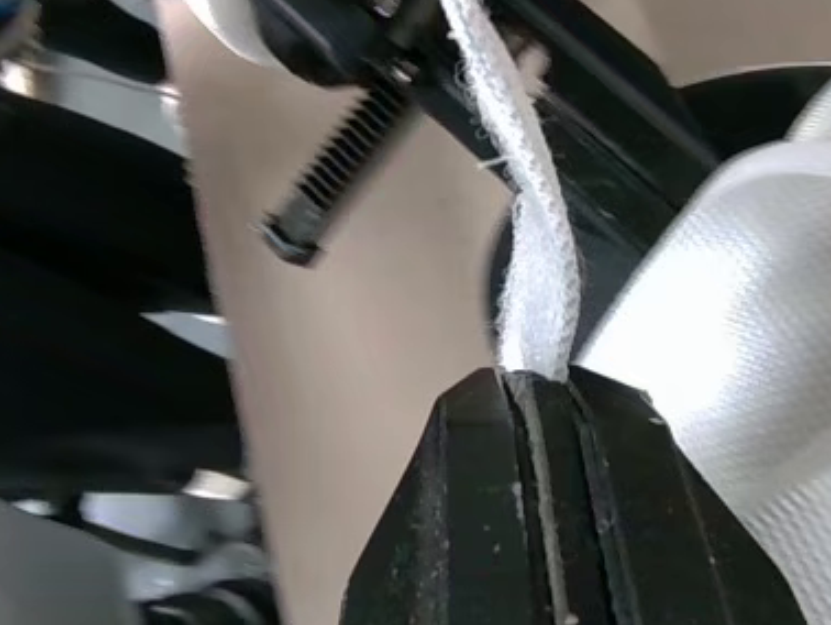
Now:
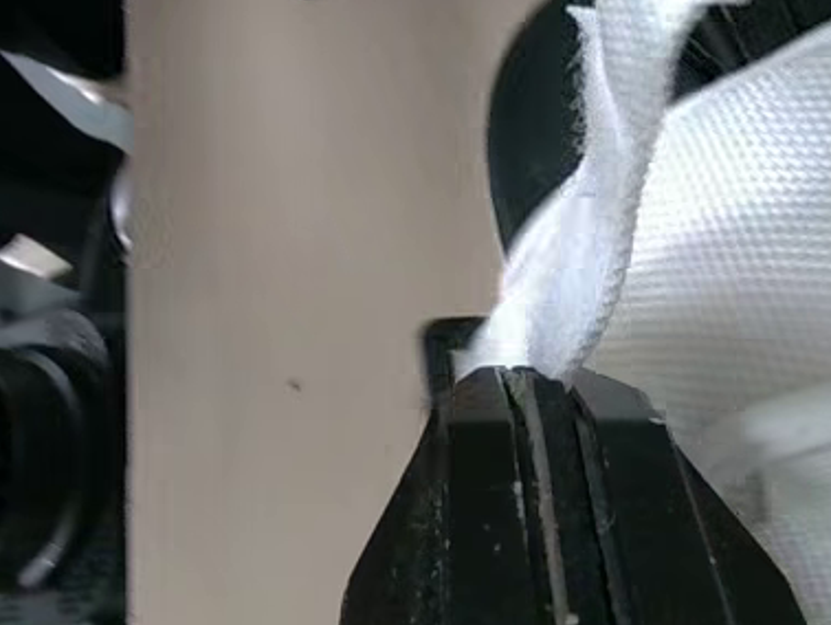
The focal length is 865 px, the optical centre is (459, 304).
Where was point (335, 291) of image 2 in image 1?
hidden
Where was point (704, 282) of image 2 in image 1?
hidden
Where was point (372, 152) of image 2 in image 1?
[418, 359]
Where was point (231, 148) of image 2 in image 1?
[313, 384]
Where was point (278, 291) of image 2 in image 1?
[375, 496]
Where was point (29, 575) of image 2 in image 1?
out of view
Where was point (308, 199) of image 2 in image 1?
[380, 411]
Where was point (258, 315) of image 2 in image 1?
[365, 521]
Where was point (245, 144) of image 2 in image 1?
[321, 378]
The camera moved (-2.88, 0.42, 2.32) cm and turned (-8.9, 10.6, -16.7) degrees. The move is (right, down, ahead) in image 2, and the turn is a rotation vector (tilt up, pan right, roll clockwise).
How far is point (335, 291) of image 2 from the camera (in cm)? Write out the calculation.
In image 1: hidden, so can't triangulate
Depth ≈ 18.1 cm
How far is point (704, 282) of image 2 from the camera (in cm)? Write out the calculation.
In image 1: hidden, so can't triangulate
Depth ≈ 10.7 cm
